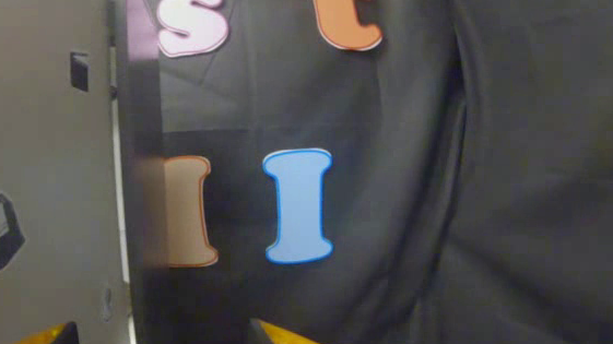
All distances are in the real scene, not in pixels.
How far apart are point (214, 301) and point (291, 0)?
0.87 meters

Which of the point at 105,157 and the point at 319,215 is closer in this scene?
the point at 105,157

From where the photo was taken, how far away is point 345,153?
2.721ft

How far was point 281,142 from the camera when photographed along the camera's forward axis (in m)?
0.81

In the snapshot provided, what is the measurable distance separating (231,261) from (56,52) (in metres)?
0.69

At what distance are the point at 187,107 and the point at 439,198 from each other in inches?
25.63

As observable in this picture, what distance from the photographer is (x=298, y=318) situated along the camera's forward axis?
0.85 metres

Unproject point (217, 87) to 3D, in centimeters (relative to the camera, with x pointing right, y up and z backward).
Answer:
(-19.4, 22.4, -78.9)

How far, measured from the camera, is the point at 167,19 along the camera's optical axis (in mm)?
769

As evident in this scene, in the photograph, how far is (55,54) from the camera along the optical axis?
21.9 centimetres

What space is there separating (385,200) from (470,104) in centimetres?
33.7

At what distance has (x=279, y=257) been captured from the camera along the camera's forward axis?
32.59 inches

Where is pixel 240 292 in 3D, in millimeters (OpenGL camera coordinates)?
(-145, -336, -822)

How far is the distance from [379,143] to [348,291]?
408mm

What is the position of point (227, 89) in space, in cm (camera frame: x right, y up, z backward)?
(-17.1, 22.0, -79.2)

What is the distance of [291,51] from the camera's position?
80.2 cm

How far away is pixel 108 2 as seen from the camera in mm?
334

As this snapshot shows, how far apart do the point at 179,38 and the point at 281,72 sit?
262 mm

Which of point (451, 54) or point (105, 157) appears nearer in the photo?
point (105, 157)

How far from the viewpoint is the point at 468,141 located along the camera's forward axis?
0.80m
